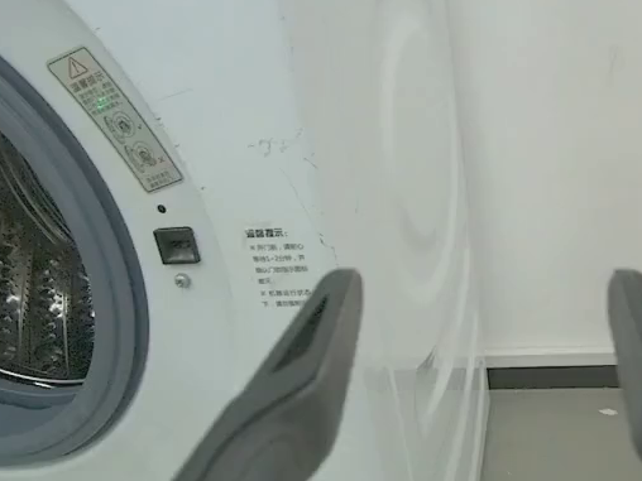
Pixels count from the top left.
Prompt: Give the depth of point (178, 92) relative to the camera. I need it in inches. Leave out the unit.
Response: 12.6

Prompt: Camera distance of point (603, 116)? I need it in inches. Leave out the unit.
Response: 28.5

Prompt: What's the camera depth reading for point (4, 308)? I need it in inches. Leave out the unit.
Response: 26.8

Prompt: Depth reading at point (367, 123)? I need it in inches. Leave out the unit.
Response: 15.5

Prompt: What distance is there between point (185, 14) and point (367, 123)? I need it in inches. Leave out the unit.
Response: 5.1

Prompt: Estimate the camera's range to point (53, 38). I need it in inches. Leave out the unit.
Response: 13.9

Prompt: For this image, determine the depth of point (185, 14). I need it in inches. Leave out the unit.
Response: 11.9

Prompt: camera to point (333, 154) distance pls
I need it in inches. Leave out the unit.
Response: 13.1

